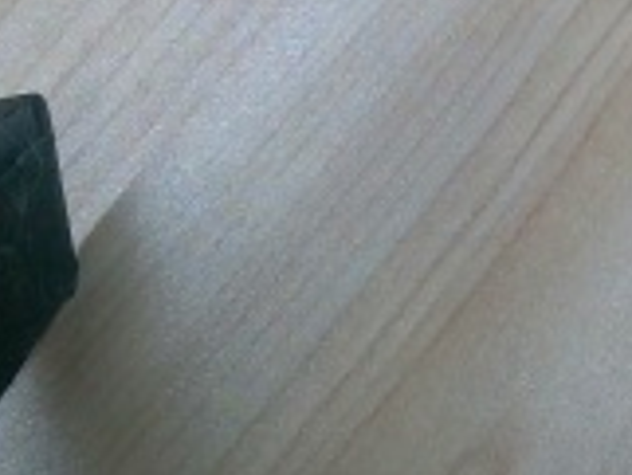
Question: How far is the spot at <626, 190> away from the spot at <104, 29>? In cm, please. Leave out the unit.
Answer: 7

Question: The spot at <107, 182> and the spot at <602, 268>: distance? In cm, please. Leave out the unit.
Answer: 6

Question: Compute the norm of the vector from the spot at <194, 1> to the spot at <370, 280>. In cm, please. Leave out the unit.
Answer: 4

Question: What's the camera's distance to the spot at <194, 1>? In cm, please. Leave out the unit.
Answer: 11

Question: Quick one: depth of the spot at <602, 268>? In cm, please. Leave out the unit.
Answer: 9

Question: what is distance of the spot at <104, 29> to the camera
In cm, please. Leave out the unit.
Answer: 11

